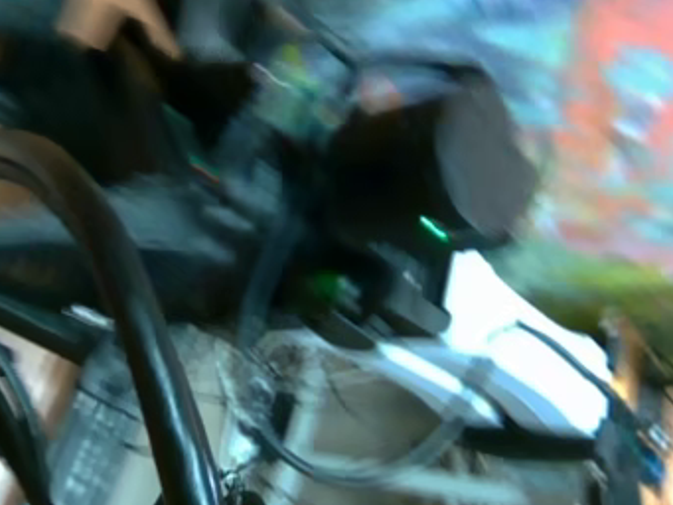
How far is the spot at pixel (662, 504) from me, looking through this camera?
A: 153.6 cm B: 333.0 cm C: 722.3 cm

A

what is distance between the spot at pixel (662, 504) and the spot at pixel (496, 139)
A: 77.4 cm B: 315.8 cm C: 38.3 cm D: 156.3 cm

D

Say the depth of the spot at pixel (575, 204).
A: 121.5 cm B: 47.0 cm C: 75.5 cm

A

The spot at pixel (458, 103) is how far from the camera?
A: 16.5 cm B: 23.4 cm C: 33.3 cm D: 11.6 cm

B

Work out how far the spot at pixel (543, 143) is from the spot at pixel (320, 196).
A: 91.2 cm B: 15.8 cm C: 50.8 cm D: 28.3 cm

A

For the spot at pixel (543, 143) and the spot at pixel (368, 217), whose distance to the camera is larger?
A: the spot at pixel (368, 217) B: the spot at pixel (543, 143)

B

